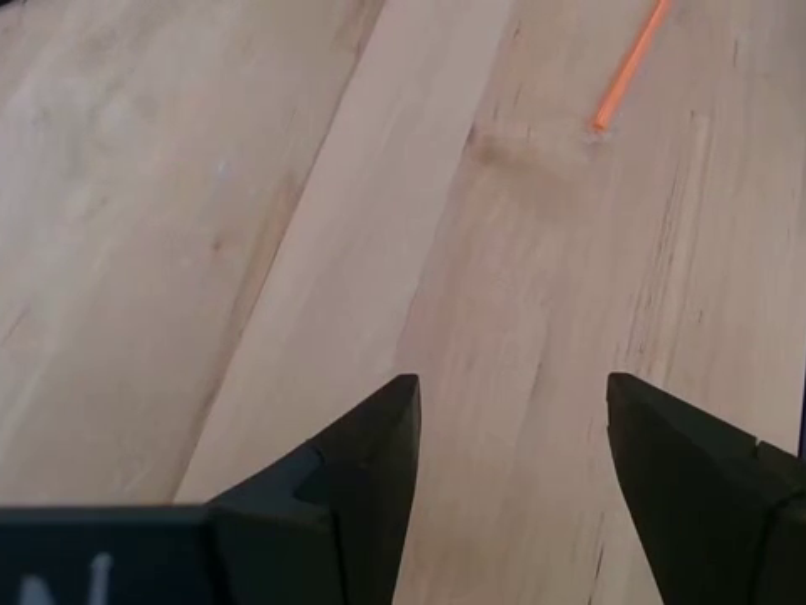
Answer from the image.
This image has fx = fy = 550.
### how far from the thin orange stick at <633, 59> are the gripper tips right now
7.0 in

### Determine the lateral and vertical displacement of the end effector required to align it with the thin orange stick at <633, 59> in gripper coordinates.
right 2.3 in, up 3.0 in

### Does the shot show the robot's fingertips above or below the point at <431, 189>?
below

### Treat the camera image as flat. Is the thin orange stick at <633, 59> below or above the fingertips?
above

